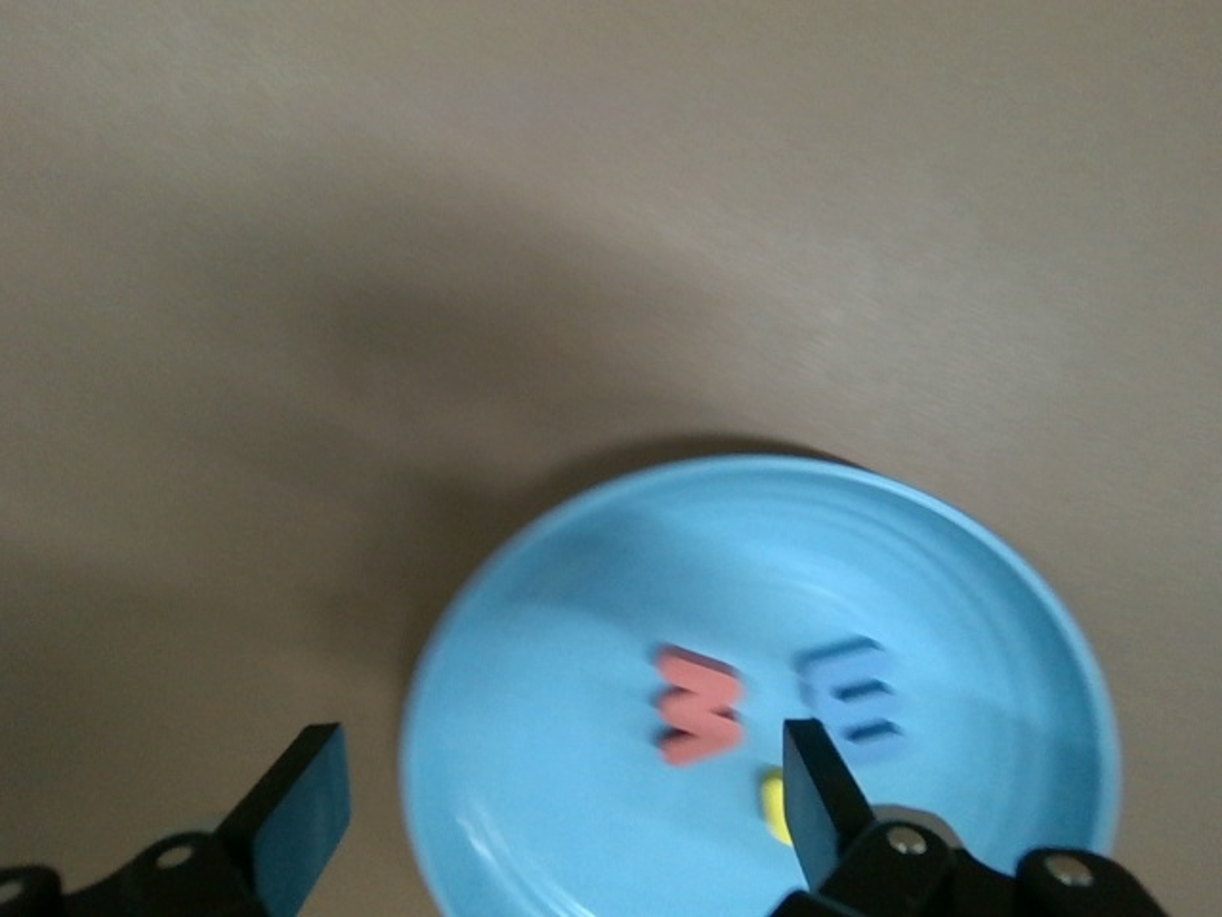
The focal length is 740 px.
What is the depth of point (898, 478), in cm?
21.0
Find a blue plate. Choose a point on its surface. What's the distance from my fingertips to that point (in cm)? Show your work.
Where the fingertips would meet: at (566, 730), depth ≈ 16.4 cm
Blue plate: at (821, 577), depth ≈ 21.2 cm
Forward = object depth − fingertip depth = 21.2 − 16.4 = 4.8 cm
Right of the fingertips ≈ 7.0 cm
Down from the fingertips ≈ -2.6 cm
Straight-line distance = √(forward² + right² + down²) = √(4.8² + 7.0² + (-2.6)²) = 8.9 cm
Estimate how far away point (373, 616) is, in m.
0.227
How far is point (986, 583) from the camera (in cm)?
20.1
